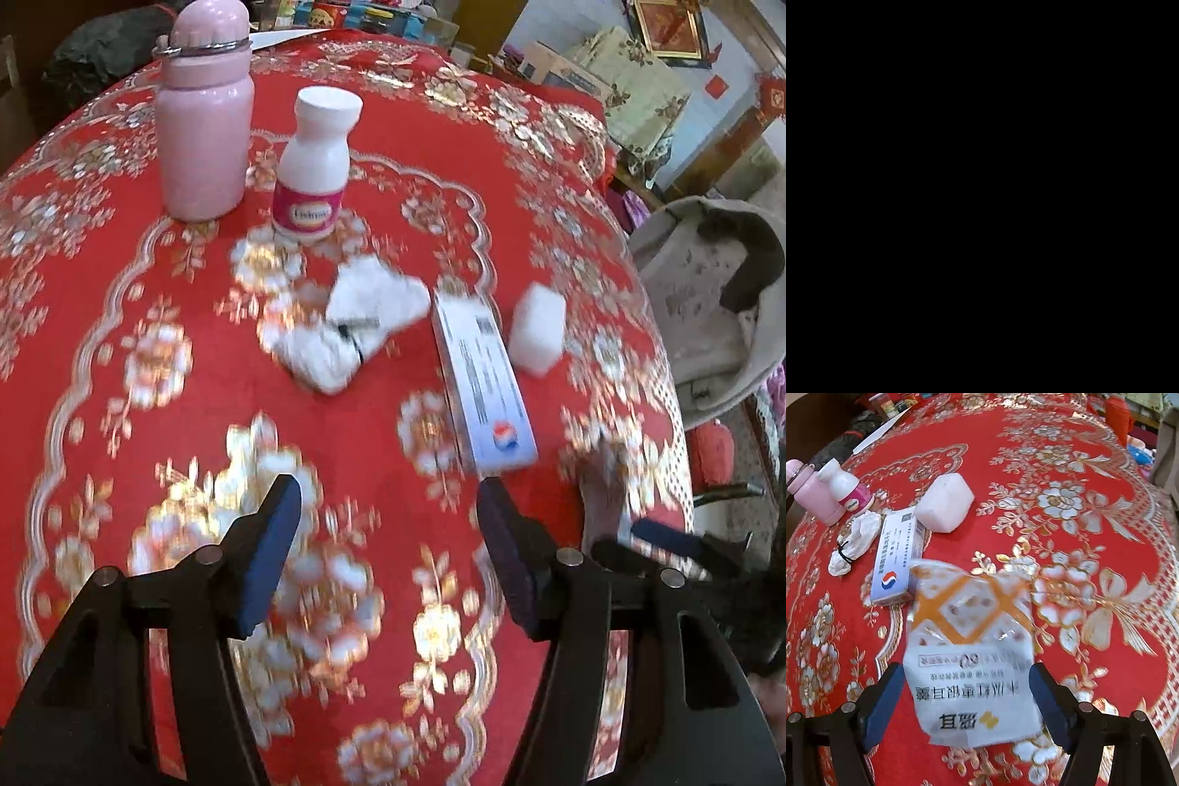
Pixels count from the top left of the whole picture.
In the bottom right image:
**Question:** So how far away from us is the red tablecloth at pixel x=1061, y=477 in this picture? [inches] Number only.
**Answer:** 8.0

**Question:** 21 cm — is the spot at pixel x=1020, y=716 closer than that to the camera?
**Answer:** Yes.

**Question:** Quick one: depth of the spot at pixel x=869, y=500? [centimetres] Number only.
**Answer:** 26.8

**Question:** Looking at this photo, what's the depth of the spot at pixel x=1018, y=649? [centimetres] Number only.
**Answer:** 12.2

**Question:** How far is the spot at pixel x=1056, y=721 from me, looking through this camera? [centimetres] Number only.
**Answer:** 6.8

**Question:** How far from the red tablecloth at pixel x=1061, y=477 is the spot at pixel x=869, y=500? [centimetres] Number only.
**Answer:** 27.6

